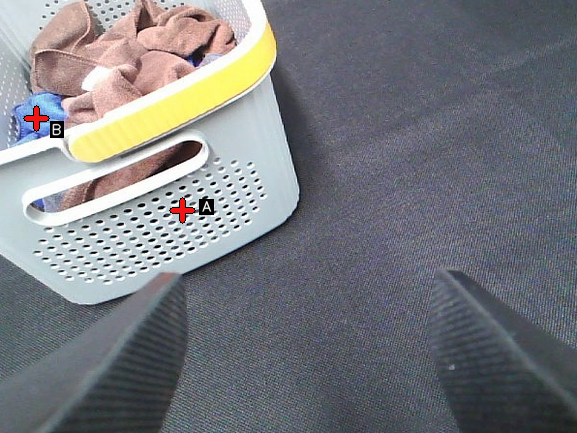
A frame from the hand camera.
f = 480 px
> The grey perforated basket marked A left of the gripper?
yep
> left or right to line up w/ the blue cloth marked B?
left
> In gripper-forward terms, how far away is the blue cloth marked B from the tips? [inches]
about 14.3 in
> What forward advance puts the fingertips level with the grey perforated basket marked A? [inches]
about 9.1 in
